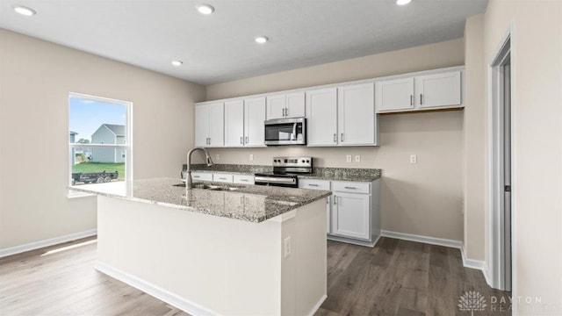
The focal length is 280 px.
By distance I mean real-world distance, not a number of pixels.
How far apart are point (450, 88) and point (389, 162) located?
1.21m

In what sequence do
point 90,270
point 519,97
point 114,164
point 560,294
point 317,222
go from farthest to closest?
point 114,164, point 90,270, point 317,222, point 519,97, point 560,294

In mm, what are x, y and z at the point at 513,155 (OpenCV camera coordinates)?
(1484, -14, 1760)

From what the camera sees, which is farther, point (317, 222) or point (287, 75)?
point (287, 75)

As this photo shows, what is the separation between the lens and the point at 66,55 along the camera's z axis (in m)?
3.69

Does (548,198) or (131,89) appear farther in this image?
(131,89)

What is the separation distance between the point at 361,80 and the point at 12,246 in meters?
4.86

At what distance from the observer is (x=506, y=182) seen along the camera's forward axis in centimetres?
241

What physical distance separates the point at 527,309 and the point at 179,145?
16.8 feet

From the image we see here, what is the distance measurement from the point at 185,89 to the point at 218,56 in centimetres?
165

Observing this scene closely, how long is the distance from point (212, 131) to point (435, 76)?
149 inches

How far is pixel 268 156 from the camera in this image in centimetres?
498

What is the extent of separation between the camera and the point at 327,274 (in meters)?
2.75

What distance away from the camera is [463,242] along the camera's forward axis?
133 inches

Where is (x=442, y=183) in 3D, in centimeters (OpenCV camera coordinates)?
(210, 33, 359)

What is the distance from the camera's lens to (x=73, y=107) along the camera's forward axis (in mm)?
3850

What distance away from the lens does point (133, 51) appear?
3.81 m

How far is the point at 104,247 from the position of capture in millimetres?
2732

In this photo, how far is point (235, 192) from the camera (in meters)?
2.26

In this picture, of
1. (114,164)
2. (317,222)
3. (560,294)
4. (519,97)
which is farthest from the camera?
(114,164)

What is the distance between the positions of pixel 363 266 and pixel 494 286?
3.73 feet

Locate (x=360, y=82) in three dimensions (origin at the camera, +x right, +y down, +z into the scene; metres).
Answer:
(1.10, -1.04, 3.80)

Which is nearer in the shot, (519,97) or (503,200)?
(519,97)
